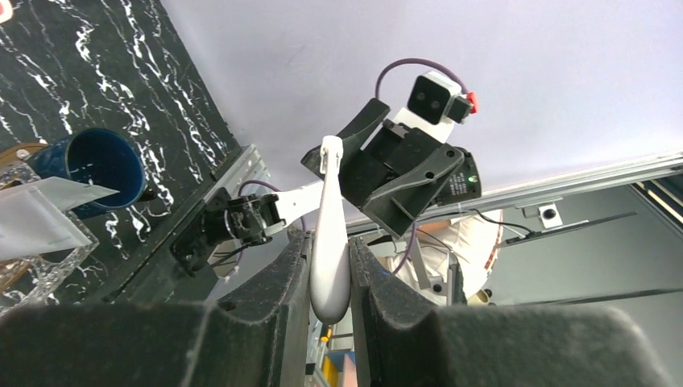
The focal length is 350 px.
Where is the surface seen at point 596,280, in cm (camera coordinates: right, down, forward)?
(211.1, 67.9, 277.8)

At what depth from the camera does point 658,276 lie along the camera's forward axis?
2660 mm

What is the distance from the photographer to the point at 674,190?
9.462ft

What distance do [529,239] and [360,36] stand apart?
1.730ft

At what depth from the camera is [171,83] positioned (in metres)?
0.650

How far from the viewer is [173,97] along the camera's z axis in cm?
64.5

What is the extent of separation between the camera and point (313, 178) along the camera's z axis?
2.984 ft

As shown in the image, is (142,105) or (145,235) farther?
(142,105)

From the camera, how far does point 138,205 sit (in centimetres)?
51.9

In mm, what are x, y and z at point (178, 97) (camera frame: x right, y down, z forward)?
(-298, -189, 658)

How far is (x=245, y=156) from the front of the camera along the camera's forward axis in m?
0.836

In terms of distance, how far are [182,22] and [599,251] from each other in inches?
136.23

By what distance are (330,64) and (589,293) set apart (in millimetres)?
3041

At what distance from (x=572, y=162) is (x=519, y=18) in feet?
1.134

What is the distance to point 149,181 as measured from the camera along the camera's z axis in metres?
0.548

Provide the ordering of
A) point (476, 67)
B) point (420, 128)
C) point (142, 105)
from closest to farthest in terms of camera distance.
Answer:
1. point (420, 128)
2. point (142, 105)
3. point (476, 67)

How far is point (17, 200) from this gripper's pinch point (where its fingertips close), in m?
0.204

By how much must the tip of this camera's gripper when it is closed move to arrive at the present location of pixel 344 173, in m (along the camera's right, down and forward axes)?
(0.012, -0.041, 0.204)

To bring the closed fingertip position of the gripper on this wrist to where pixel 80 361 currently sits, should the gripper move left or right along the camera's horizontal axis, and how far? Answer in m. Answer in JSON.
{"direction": "left", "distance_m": 0.020}

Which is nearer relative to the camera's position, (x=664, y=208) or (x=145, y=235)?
(x=145, y=235)

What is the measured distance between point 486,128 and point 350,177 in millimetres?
527

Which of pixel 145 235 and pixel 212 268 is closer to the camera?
pixel 145 235

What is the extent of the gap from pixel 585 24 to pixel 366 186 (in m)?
0.580

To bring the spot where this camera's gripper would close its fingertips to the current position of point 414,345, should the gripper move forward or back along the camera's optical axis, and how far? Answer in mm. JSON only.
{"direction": "back", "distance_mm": 107}

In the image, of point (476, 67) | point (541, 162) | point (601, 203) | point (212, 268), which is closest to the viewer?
point (212, 268)

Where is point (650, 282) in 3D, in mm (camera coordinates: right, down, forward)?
(2430, 660, 2651)

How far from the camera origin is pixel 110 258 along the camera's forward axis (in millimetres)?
458
